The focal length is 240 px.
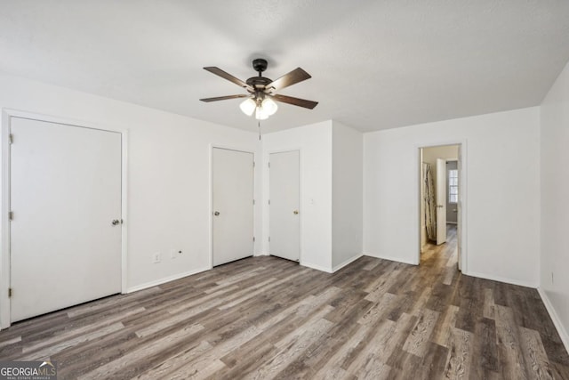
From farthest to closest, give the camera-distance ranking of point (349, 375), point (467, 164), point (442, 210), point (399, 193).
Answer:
1. point (442, 210)
2. point (399, 193)
3. point (467, 164)
4. point (349, 375)

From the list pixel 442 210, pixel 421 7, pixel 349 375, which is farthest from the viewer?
pixel 442 210

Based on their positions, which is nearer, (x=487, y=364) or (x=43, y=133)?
(x=487, y=364)

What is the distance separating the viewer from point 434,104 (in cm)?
310

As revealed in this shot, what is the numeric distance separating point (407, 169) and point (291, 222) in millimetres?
2294

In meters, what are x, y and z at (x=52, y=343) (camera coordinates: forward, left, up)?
(2.08, 2.05, -1.35)

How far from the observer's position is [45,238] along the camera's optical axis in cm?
252

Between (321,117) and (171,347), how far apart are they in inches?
131

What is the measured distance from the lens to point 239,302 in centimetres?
283

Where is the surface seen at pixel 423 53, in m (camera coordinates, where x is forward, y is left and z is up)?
(1.90, -1.12, 1.09)

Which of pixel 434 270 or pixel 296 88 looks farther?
pixel 434 270

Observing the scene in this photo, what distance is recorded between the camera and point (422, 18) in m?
1.50

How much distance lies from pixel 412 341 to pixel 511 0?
8.36 ft

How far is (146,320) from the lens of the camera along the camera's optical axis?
243 centimetres

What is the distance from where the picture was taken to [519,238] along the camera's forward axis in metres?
3.28

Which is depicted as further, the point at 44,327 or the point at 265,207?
the point at 265,207

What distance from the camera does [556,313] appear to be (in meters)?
2.35

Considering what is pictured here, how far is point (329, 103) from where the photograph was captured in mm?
3049

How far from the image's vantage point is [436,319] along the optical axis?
7.97ft

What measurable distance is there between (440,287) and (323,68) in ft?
10.5

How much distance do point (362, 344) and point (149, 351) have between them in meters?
1.81

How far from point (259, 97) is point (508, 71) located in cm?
231

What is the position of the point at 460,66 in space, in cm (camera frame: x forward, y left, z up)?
(209, -156, 110)
